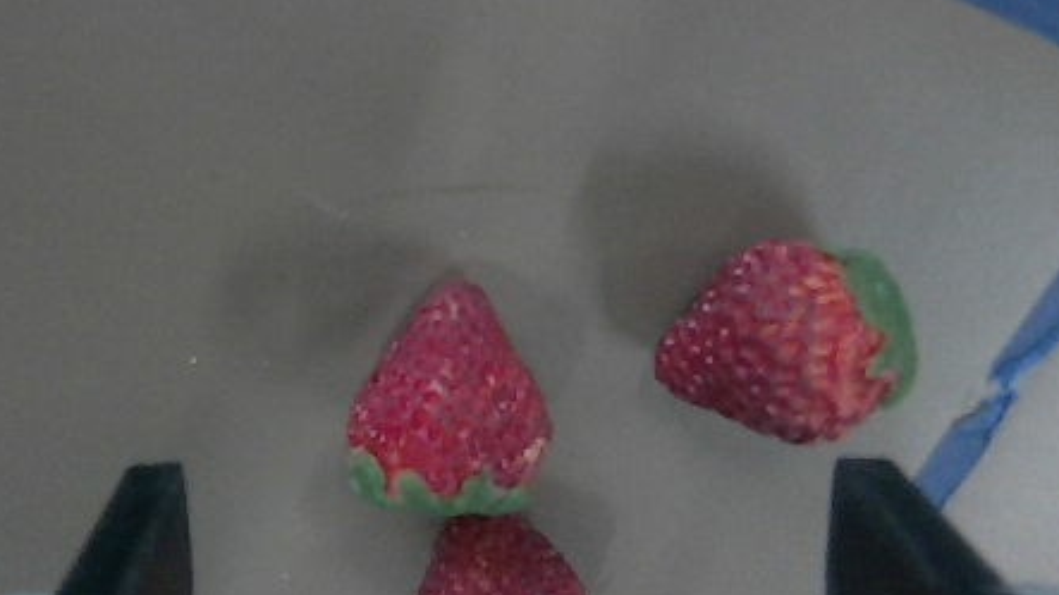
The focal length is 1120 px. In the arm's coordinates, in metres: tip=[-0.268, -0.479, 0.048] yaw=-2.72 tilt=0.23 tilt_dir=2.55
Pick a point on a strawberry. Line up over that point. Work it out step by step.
Strawberry: at (797, 345)
Going straight down, the gripper lands at: (496, 461)
Offset right in the image ≈ 0.046 m
Offset up in the image ≈ 0.014 m
Image right, in the arm's axes = (cos(yaw), sin(yaw)) = (cos(-2.72), sin(-2.72)) = (-0.912, -0.409)
Image up, in the arm's axes = (-sin(yaw), cos(yaw)) = (0.409, -0.912)
Move = offset right · image right + offset up · image up = 0.046 · (-0.912, -0.409) + 0.014 · (0.409, -0.912) = (-0.036, -0.032) m
Goal = tip + move = (-0.268, -0.479) + (-0.036, -0.032) = (-0.304, -0.511) m
Length of the move = √((-0.036)² + (-0.032)²) = 0.048 m
Lined up before moving (within 0.02 m)? 0.048 ≥ 0.02, so no
